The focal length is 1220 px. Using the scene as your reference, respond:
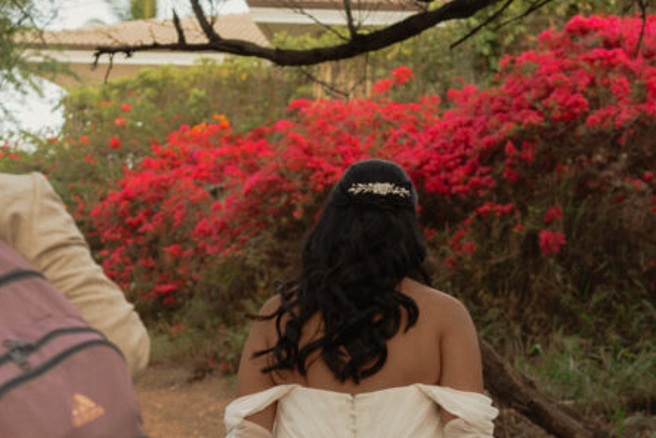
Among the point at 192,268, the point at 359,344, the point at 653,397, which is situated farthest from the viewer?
the point at 192,268

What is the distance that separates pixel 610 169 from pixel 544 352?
1.87m

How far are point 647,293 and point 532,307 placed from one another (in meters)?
0.98

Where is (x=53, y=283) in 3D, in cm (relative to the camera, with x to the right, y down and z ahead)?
(-45, 10, 197)

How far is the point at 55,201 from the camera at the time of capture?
1.98 m

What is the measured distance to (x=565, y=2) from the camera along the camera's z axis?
46.6 feet

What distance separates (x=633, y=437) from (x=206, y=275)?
7.02 metres

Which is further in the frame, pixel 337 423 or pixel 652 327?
pixel 652 327

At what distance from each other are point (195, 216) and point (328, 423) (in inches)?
432

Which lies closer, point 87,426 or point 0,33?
point 87,426

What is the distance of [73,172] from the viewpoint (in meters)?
18.2

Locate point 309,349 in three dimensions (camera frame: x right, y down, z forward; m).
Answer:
(-0.05, 0.36, 3.33)

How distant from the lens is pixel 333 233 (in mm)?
3441

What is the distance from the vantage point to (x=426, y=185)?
11.2 m

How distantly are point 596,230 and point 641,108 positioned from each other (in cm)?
106

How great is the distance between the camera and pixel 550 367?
28.7ft

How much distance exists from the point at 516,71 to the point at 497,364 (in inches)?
241

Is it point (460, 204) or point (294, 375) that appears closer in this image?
point (294, 375)

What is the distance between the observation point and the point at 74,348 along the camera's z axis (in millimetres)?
1706

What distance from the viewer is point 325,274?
337 cm

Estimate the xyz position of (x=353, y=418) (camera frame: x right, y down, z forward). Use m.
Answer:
(0.07, 0.54, 3.27)

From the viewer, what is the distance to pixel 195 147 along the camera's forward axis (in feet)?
49.2

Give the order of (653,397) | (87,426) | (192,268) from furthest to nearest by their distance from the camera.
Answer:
(192,268), (653,397), (87,426)
